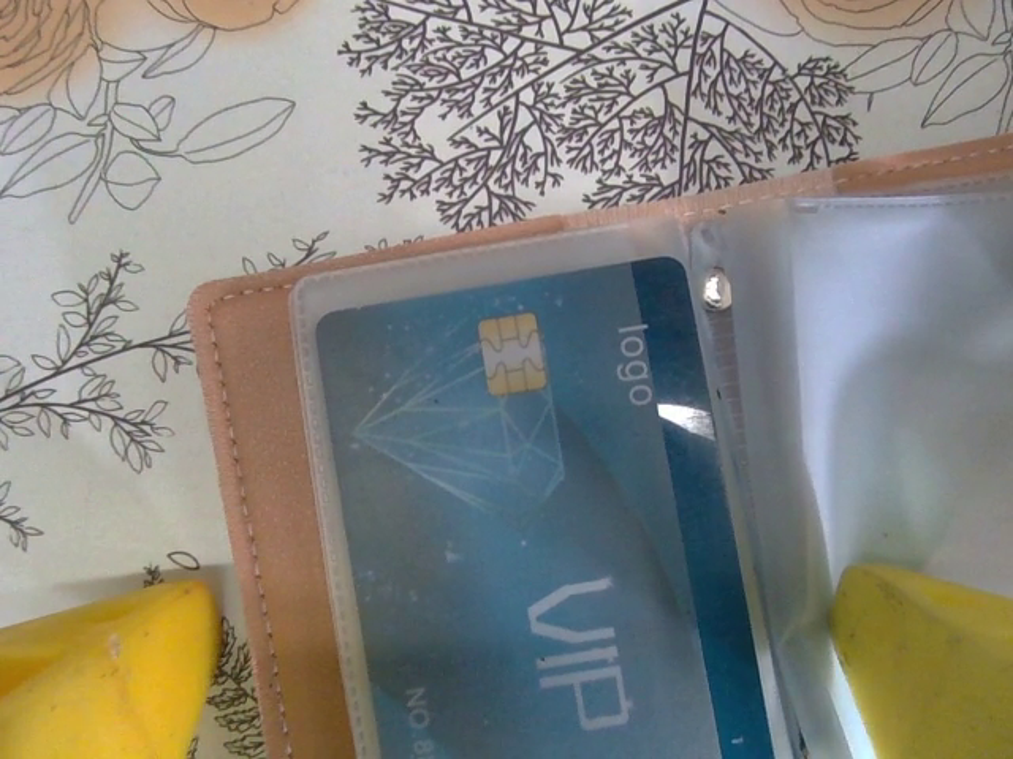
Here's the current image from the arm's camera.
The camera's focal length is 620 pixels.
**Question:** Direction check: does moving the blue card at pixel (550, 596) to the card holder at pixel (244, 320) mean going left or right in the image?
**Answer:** Left

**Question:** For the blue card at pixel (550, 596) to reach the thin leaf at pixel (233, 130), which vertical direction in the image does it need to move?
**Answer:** Up

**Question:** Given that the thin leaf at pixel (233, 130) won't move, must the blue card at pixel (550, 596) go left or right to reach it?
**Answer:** Left

